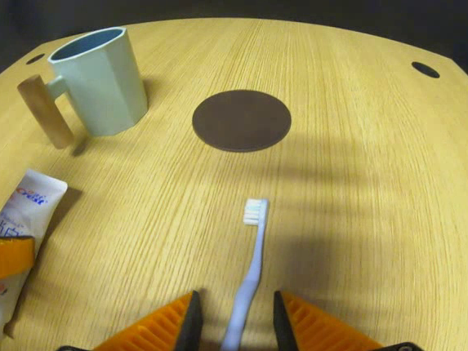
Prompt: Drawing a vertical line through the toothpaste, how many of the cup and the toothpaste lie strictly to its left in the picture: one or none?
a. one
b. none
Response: b

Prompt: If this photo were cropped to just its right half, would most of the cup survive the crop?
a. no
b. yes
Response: a

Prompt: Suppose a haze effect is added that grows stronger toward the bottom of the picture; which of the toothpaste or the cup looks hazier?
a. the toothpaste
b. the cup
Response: a

